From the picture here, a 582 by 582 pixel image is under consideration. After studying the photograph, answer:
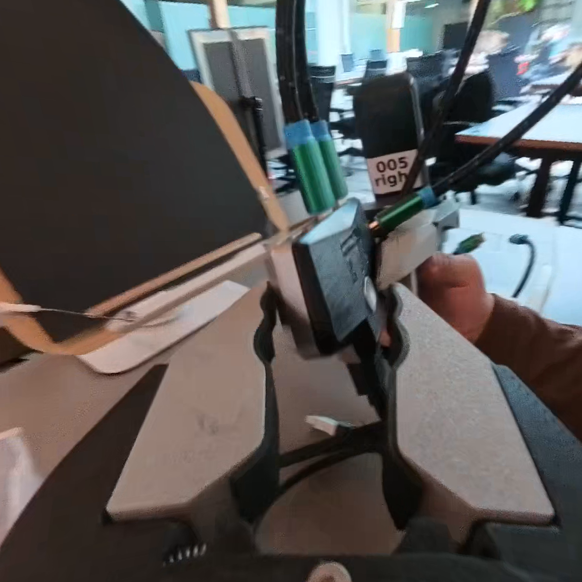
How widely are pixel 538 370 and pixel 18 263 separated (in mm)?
434

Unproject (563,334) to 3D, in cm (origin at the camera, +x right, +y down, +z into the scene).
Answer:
(21.8, 3.5, 28.0)

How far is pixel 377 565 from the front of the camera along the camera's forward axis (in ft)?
0.16

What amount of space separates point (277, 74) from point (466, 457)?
0.445 ft

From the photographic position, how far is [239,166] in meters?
0.52

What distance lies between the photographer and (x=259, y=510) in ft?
0.24

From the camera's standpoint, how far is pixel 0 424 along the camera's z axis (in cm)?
40.6

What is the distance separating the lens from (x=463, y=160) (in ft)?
6.79

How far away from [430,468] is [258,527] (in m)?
0.26

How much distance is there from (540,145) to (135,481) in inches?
72.17

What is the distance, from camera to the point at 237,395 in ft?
0.28

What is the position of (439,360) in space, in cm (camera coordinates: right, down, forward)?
(3.7, 1.7, 8.9)

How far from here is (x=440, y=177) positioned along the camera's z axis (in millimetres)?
2159

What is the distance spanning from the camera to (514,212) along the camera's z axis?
8.955 ft

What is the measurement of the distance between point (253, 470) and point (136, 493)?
19 millimetres

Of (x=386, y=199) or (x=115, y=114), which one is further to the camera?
(x=115, y=114)

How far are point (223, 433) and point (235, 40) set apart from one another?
3.621 feet

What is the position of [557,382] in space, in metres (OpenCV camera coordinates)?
(0.207, 0.071, 0.270)

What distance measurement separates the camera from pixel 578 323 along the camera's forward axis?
1.424 ft
